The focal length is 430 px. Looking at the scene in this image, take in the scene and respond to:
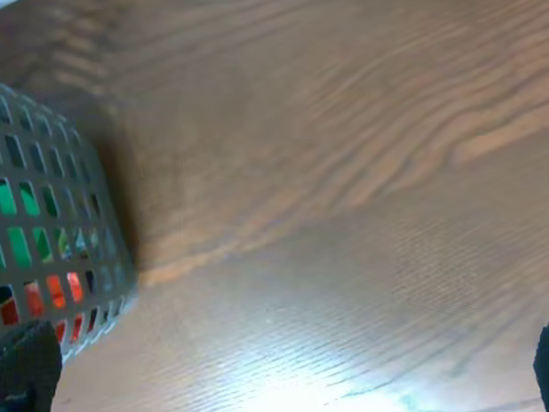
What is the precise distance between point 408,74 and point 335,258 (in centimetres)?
18.9

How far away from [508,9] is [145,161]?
384 mm

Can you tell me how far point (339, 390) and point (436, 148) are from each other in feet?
0.811

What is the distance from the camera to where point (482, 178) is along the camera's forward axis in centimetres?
38.0

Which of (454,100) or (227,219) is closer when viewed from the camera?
(454,100)

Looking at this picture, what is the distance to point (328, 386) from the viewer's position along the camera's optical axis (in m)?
0.406

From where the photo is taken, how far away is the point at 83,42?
0.473 meters

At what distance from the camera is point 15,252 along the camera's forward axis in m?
0.283

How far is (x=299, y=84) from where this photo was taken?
42.0 centimetres

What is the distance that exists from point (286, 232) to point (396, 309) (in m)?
0.128

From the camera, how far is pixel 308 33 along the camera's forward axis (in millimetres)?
419

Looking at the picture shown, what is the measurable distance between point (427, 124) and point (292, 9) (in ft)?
0.575

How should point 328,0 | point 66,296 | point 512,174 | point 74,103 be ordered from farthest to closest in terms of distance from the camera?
1. point 74,103
2. point 328,0
3. point 512,174
4. point 66,296

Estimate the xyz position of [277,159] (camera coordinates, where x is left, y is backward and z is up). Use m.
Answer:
(-0.004, -0.423, 0.045)

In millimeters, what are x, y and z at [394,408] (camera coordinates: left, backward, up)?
(-112, -392, -189)

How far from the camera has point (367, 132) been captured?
1.325 feet

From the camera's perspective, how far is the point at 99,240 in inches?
15.53

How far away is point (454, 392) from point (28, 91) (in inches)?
21.22

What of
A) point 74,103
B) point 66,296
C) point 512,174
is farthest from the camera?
point 74,103

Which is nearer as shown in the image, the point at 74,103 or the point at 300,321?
the point at 300,321

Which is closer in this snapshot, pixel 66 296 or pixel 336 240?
pixel 66 296

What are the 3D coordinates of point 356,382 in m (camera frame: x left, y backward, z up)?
(-0.078, -0.400, -0.167)

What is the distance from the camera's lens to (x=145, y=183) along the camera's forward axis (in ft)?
1.486
